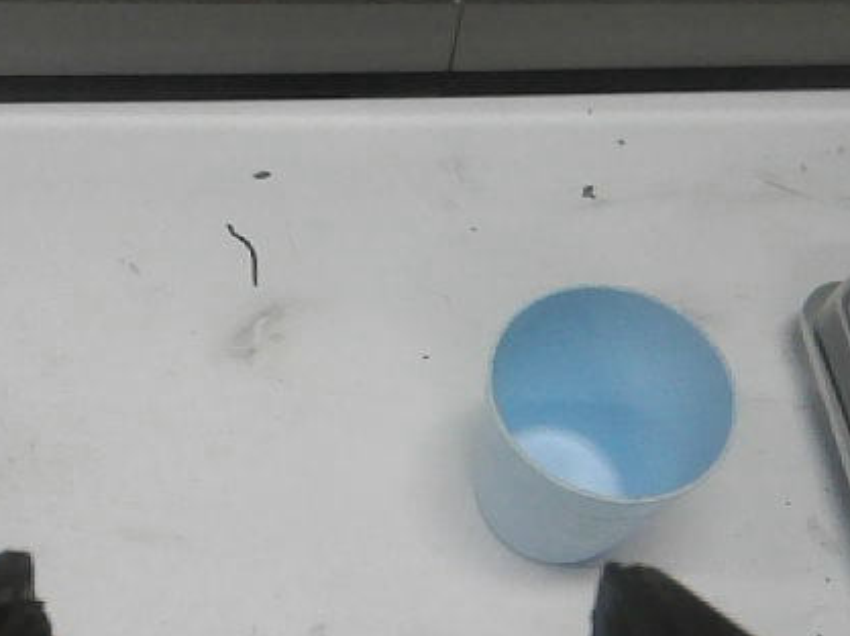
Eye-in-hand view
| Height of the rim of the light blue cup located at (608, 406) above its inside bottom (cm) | 7.8 |
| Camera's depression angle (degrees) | 55 |
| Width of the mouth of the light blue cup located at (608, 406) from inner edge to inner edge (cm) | 7.1 |
